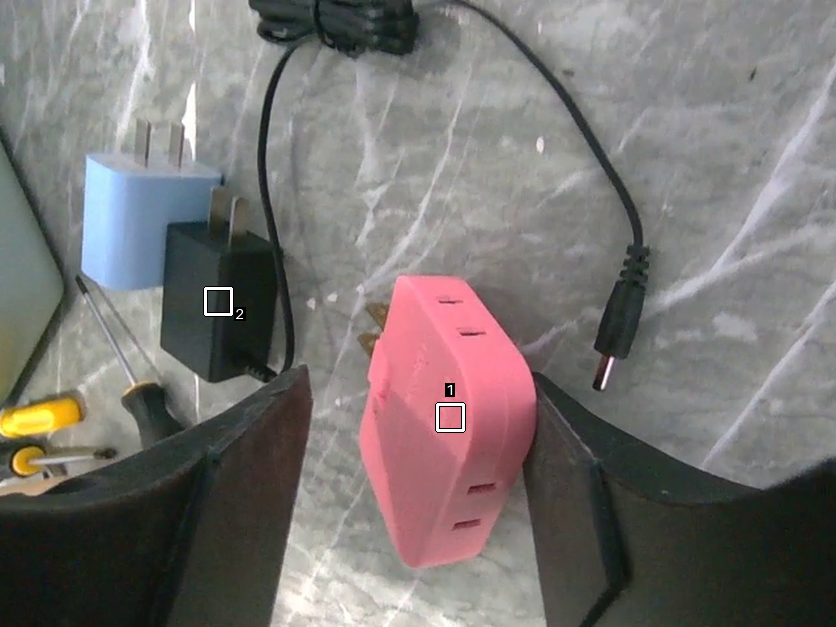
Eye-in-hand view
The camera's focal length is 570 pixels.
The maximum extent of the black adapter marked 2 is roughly 6.7 cm.
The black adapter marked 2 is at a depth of 18.7 cm.
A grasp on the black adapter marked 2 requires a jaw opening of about 3.9 cm.
